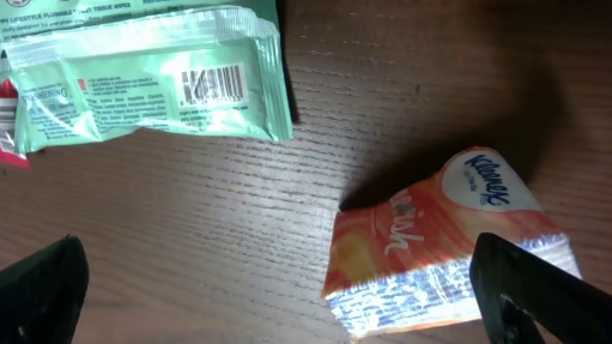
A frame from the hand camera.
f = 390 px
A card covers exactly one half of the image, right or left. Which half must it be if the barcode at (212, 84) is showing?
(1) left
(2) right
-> 2
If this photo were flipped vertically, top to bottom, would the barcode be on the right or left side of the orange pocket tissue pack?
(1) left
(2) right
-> 1
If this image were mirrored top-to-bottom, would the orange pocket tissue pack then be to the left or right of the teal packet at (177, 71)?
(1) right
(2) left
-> 1
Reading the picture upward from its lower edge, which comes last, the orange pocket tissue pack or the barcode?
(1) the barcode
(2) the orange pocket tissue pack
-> 1
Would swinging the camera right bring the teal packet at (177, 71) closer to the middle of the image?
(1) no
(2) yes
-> 1
